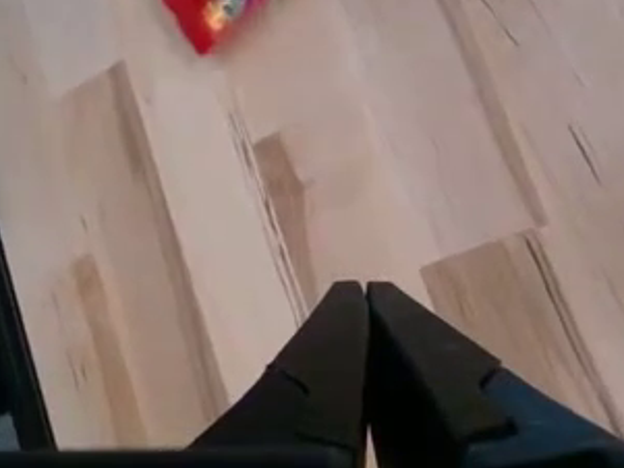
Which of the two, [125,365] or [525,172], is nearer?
[525,172]

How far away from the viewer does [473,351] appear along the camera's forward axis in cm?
8.0

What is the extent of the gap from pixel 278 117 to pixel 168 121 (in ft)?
0.16

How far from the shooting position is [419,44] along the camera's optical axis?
0.723 feet

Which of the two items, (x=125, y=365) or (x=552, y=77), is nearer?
(x=552, y=77)

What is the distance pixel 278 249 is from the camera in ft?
0.81

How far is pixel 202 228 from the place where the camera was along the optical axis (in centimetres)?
26.1

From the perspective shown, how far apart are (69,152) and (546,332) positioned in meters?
0.20

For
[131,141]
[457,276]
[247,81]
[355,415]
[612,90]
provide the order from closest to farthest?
[355,415] → [612,90] → [457,276] → [247,81] → [131,141]

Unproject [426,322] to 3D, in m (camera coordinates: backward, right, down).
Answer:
(-0.089, 0.015, 0.011)

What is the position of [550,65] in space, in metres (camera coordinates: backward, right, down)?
(-0.204, 0.073, -0.052)

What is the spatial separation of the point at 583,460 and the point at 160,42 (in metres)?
0.25

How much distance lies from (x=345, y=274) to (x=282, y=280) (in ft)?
0.08

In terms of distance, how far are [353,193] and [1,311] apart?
18.0 centimetres

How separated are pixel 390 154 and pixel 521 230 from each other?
49mm

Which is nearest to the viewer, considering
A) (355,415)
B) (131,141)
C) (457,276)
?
(355,415)

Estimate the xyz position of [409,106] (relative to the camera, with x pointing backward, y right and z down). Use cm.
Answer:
(-22.3, 3.3, -4.3)

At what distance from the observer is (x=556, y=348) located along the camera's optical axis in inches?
8.17

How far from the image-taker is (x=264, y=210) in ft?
0.81

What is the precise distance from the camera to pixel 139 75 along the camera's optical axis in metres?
0.27

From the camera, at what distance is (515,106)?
20.9 cm

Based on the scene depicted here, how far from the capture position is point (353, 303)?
0.10 metres
